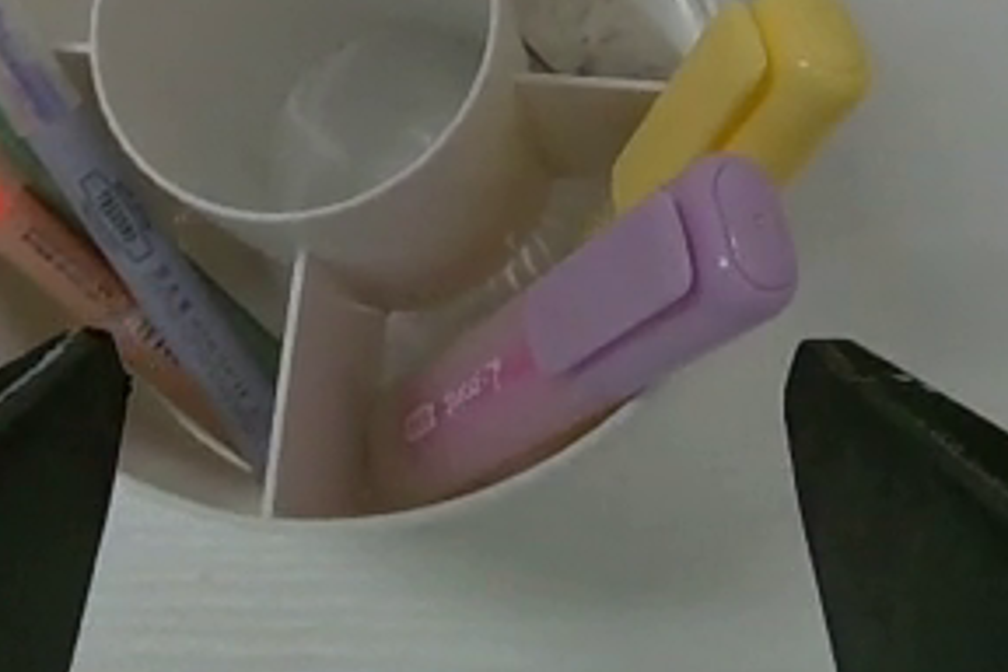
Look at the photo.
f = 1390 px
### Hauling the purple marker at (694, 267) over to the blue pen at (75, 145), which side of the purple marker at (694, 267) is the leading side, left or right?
left

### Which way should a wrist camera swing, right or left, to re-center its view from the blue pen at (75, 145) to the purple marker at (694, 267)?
right

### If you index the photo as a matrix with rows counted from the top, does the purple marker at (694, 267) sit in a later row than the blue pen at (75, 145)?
yes

